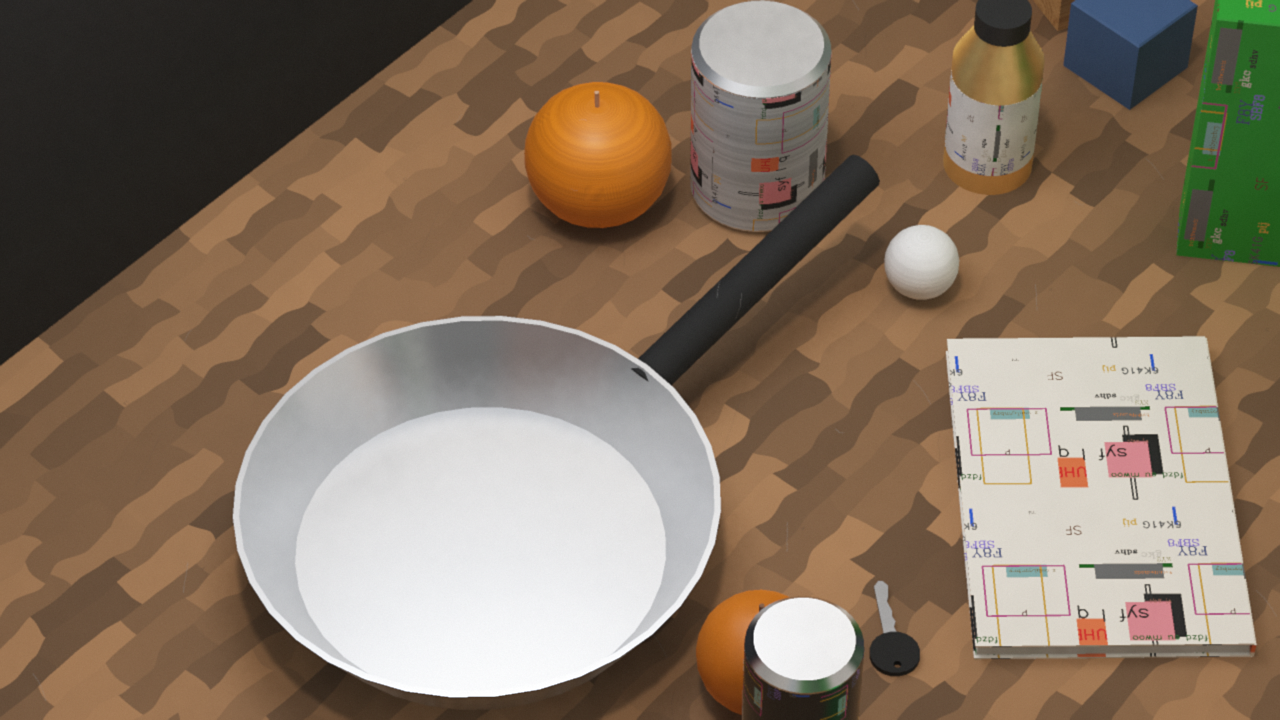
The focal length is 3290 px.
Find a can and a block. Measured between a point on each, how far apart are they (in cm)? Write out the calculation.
Can: at (758, 113), depth: about 172.3 cm
Block: at (1129, 45), depth: about 182.5 cm
Gap in the image plane: about 21.5 cm
Depth gap = 182.5 - 172.3 = 10.2 cm
Straight-line distance = sqrt(gap in the image plane^2 + depth gap^2) = sqrt(21.5^2 + 10.2^2) = 23.8 cm
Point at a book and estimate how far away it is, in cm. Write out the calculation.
Pixel: (1096, 500)
Opposite edges: (960, 510), (1230, 486)
Span in the image = sqrt((1230 - 960)^2 + (510 - 486)^2) = 271 px
True span: about 13.8 cm
Distance from the camera = focal length * true span / span in the image = 3290 * 13.8 / 271 = 167.5 cm
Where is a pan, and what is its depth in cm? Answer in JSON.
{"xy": [499, 491], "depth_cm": 167.2}
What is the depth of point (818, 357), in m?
1.736
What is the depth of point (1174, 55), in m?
1.857
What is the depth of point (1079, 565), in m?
1.631
